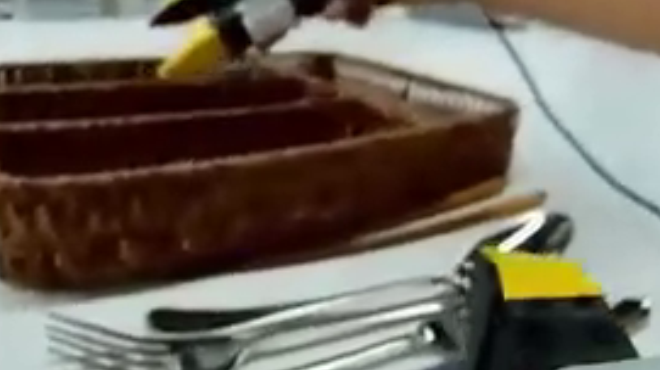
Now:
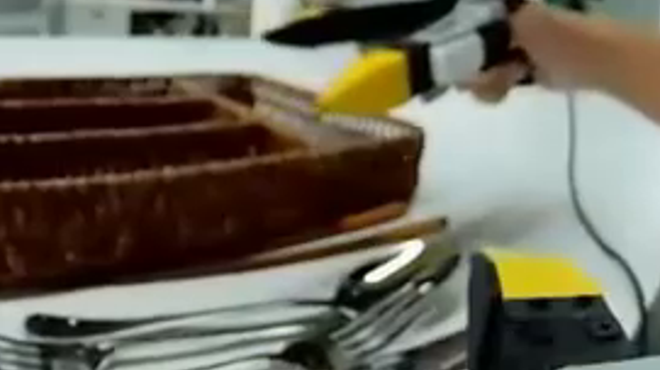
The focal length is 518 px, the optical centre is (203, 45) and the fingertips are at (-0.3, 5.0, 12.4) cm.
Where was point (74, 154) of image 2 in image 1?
[175, 137]
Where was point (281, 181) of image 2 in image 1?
[384, 159]
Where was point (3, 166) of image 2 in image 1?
[105, 152]
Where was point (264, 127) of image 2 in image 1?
[361, 104]
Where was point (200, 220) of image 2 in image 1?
[310, 202]
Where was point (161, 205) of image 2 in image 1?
[271, 188]
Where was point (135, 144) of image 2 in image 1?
[239, 125]
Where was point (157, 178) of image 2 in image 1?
[272, 160]
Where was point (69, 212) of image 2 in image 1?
[186, 199]
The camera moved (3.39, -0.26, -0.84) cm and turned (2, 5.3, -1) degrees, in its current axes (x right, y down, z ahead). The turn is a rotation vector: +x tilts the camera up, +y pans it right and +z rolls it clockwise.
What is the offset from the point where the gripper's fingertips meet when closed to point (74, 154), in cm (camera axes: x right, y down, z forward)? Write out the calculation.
In image 1: (175, 137)
Lens distortion: too large to triangulate
Estimated depth ~ 31.0 cm
Right of the camera ~ -8.0 cm
Down from the camera ~ 6.8 cm
Offset = (right, down, depth) - fingertips = (-8.0, 6.8, 31.0) - (-0.3, 5.0, 12.4) = (-7.7, 1.8, 18.6) cm
Is that point where the fingertips would close? no
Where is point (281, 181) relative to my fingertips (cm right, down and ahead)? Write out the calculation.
In image 1: (384, 159)
Lens distortion: too large to triangulate
Estimated depth ~ 27.8 cm
Right of the camera ~ 4.3 cm
Down from the camera ~ 7.5 cm
Offset = (right, down, depth) - fingertips = (4.3, 7.5, 27.8) - (-0.3, 5.0, 12.4) = (4.6, 2.5, 15.4) cm
Is that point where the fingertips would close? no
